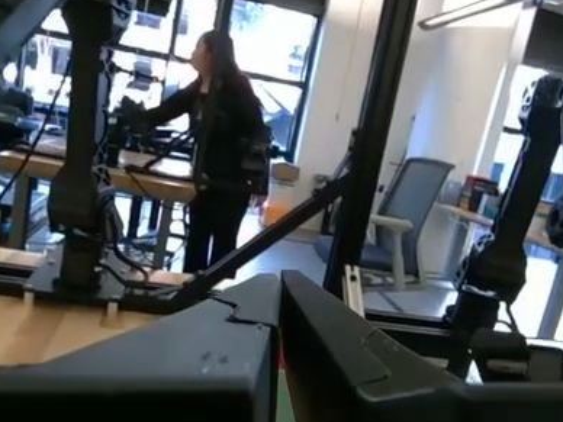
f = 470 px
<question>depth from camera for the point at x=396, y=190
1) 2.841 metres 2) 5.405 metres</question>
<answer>1) 2.841 metres</answer>
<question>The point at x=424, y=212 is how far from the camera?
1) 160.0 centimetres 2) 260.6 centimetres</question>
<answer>2) 260.6 centimetres</answer>
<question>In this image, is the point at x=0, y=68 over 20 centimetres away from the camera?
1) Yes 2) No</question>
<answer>1) Yes</answer>
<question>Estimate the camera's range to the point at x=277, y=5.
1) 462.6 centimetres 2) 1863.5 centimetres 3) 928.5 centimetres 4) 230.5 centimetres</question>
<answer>1) 462.6 centimetres</answer>
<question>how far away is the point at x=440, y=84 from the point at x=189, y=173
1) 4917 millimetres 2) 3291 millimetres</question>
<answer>2) 3291 millimetres</answer>
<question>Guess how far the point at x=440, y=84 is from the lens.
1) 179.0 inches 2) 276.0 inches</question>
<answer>1) 179.0 inches</answer>
